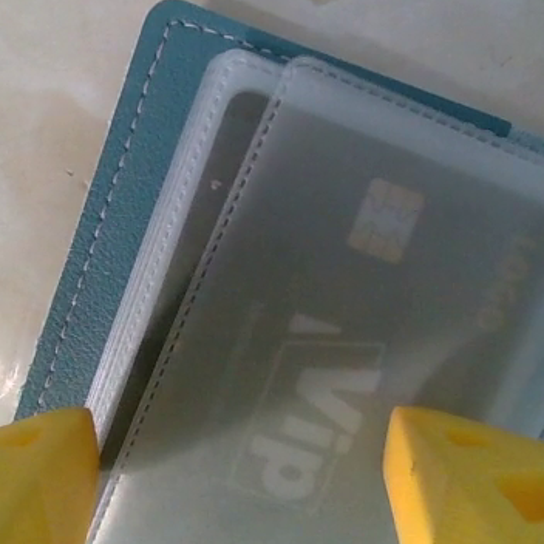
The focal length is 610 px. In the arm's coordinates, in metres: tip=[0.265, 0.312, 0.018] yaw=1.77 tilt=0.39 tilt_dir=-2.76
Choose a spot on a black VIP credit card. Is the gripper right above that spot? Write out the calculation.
Black VIP credit card: pixel (362, 329)
Where the gripper would land: (245, 438)
Error right in the picture ~ 0.018 m
Error up in the picture ~ 0.017 m
Picture right, in the arm's axes = (cos(yaw), sin(yaw)) = (cos(1.77), sin(1.77)) = (-0.198, 0.980)
Picture up, in the arm's axes = (-sin(yaw), cos(yaw)) = (-0.980, -0.198)
Move = error right * picture right + error up * picture up = 0.018 * (-0.198, 0.980) + 0.017 * (-0.980, -0.198) = (-0.020, 0.014) m
Goal = tip + move = (0.265, 0.312) + (-0.020, 0.014) = (0.245, 0.326) m
Length of the move = sqrt((-0.020)**2 + 0.014**2) = 0.024 m
Lined up (within 0.02 m)? 0.024 >= 0.02, so no
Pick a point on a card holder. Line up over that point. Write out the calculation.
Card holder: pixel (105, 246)
Where the gripper would land: (245, 438)
Error right in the picture ~ -0.023 m
Error up in the picture ~ 0.029 m
Picture right, in the arm's axes = (cos(yaw), sin(yaw)) = (cos(1.77), sin(1.77)) = (-0.198, 0.980)
Picture up, in the arm's axes = (-sin(yaw), cos(yaw)) = (-0.980, -0.198)
Move = error right * picture right + error up * picture up = -0.023 * (-0.198, 0.980) + 0.029 * (-0.980, -0.198) = (-0.024, -0.028) m
Goal = tip + move = (0.265, 0.312) + (-0.024, -0.028) = (0.241, 0.284) m
Length of the move = sqrt((-0.024)**2 + (-0.028)**2) = 0.037 m
Lined up already (within 0.02 m)? 0.037 >= 0.02, so no
